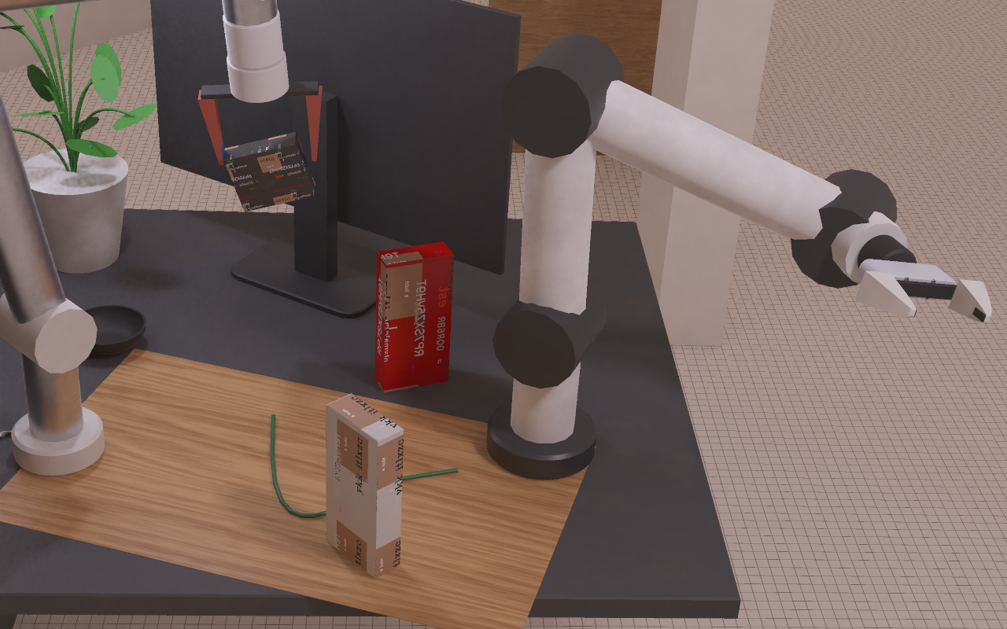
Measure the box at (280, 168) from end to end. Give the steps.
Actual span ≈ 9.3 cm
Edge pixels: (232, 180), (307, 163)
Apparent span = √((307 - 232)² + (180 - 163)²) = 77 px
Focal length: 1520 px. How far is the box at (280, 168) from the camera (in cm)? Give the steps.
Distance = focal length × actual span / apparent span = 1520 × 9.3 / 77 = 183.6 cm
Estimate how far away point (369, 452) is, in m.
1.52
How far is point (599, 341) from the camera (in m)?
2.03
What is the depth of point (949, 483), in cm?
295.9
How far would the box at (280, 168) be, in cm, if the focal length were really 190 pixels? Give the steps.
Distance = focal length × actual span / apparent span = 190 × 9.3 / 77 = 22.9 cm
